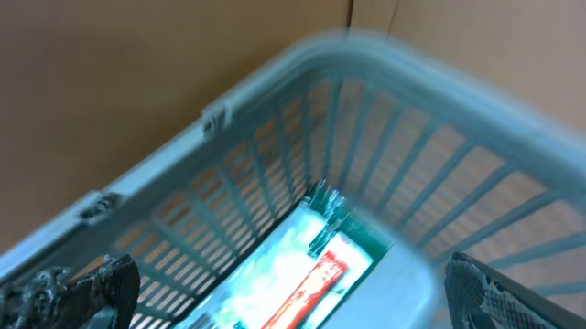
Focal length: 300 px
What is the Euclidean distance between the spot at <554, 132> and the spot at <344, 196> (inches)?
10.6 in
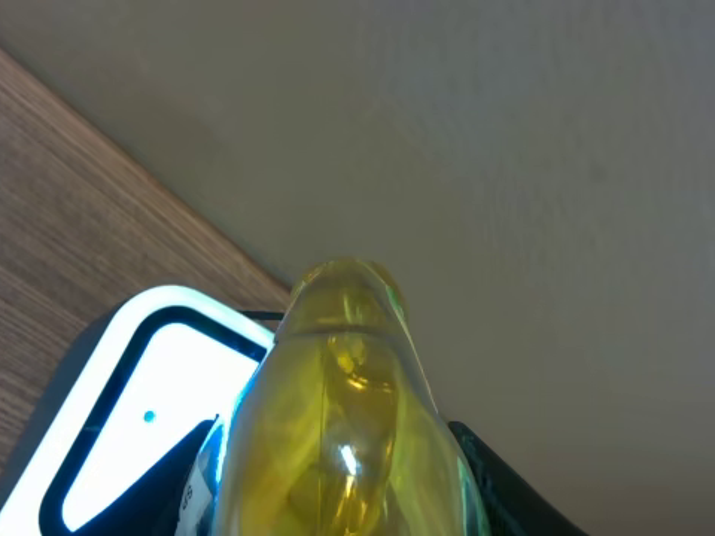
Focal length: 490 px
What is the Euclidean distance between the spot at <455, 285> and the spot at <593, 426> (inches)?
7.1 in
